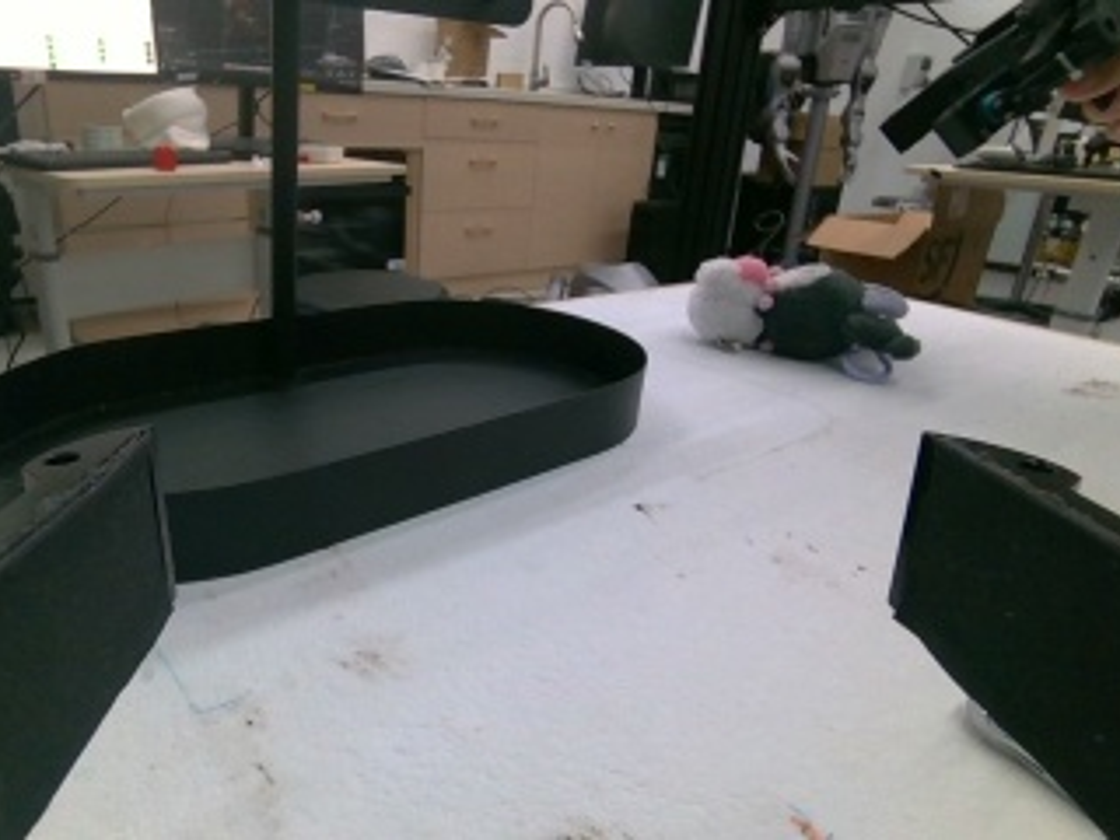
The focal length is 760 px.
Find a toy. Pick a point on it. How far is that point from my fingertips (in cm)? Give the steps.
Where the fingertips would meet: pixel (520, 469), depth ≈ 11.4 cm
Toy: pixel (803, 313), depth ≈ 44.8 cm
Ahead = object depth − fingertip depth = 44.8 − 11.4 = 33.4 cm
Right of the fingertips ≈ 19.6 cm
Down from the fingertips ≈ -7.0 cm
Total distance = √(ahead² + right² + down²) = √(33.4² + 19.6² + (-7.0)²) = 39.4 cm
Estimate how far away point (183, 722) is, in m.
0.174
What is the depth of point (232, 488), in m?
0.217
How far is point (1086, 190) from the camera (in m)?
1.604
